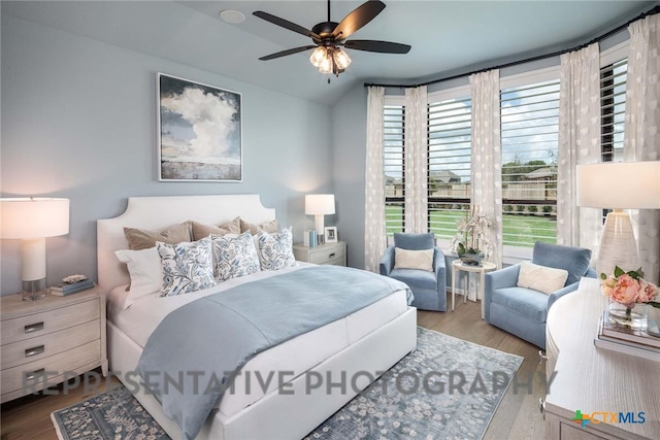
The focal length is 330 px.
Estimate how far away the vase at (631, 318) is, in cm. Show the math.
Endpoints: (607, 313), (648, 317)
Physical span ≈ 17.8 cm
Span in the image = √((648 − 607)² + (317 − 313)²) = 41 px
Depth = focal length × physical span / span in the image = 330 × 17.8 / 41 = 143.3 cm
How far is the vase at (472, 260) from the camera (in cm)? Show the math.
Endpoints: (459, 258), (482, 259)
Physical span ≈ 28.3 cm
Span in the image = √((482 − 459)² + (259 − 258)²) = 23 px
Depth = focal length × physical span / span in the image = 330 × 28.3 / 23 = 406.0 cm
